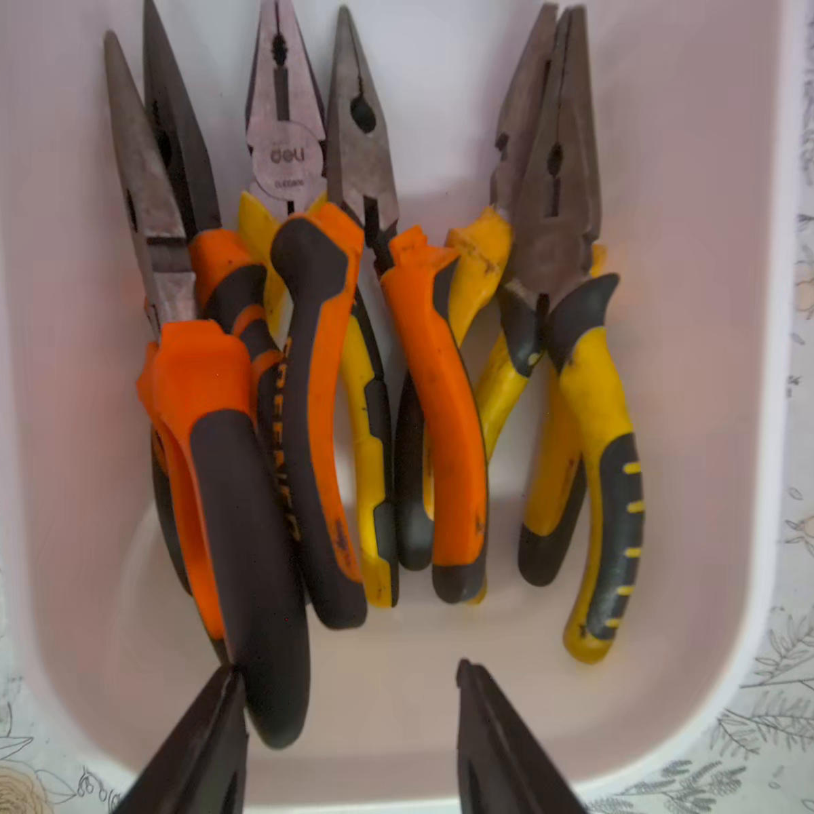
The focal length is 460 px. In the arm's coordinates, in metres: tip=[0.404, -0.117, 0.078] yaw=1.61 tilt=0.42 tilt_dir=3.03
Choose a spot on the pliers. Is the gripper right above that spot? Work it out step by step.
Pliers: pixel (197, 382)
Where the gripper would land: (356, 587)
Error right in the image ~ -0.035 m
Error up in the image ~ 0.058 m
Image right, in the arm's axes = (cos(yaw), sin(yaw)) = (cos(1.61), sin(1.61)) = (-0.039, 0.999)
Image up, in the arm's axes = (-sin(yaw), cos(yaw)) = (-0.999, -0.039)
Move = error right * image right + error up * image up = -0.035 * (-0.039, 0.999) + 0.058 * (-0.999, -0.039) = (-0.057, -0.037) m
Goal = tip + move = (0.404, -0.117) + (-0.057, -0.037) = (0.347, -0.154) m
Length of the move = sqrt((-0.057)**2 + (-0.037)**2) = 0.068 m
Lined up (within 0.02 m)? 0.068 >= 0.02, so no
